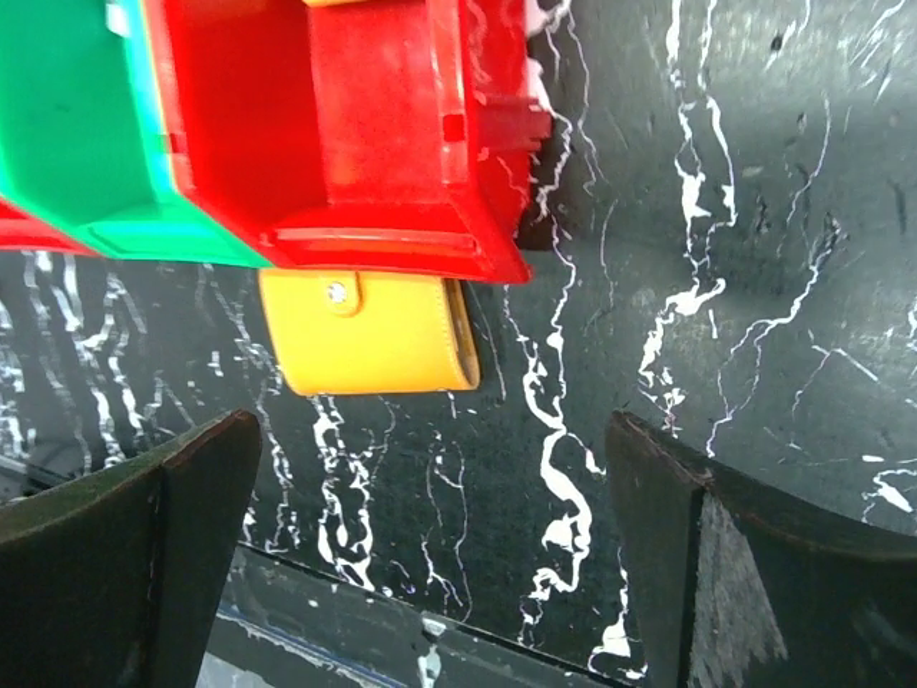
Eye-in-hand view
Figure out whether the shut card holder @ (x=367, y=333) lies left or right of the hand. left
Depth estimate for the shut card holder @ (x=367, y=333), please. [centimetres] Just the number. 28.4
